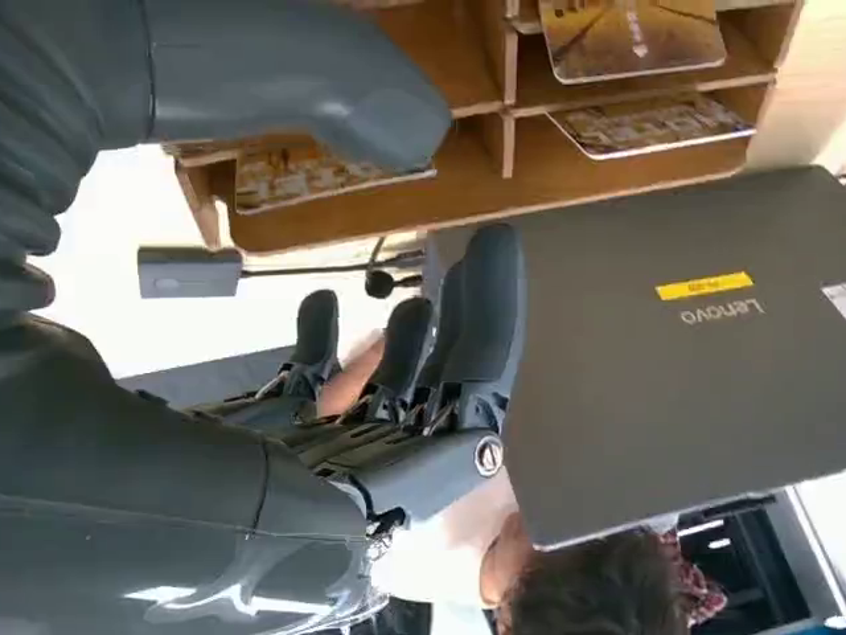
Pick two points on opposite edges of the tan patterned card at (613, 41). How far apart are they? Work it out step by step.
Actual size ≈ 5.5 cm
Edge pixels: (546, 41), (722, 41)
Apparent size = 722 - 546 = 176 px
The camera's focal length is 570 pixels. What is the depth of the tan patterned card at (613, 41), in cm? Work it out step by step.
Distance from the camera = focal length * actual size / apparent size = 570 * 5.5 / 176 = 17.8 cm
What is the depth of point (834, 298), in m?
0.413
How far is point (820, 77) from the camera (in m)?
0.408
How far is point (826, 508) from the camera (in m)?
4.811
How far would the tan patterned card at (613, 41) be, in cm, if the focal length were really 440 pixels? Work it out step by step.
Distance from the camera = focal length * actual size / apparent size = 440 * 5.5 / 176 = 13.8 cm
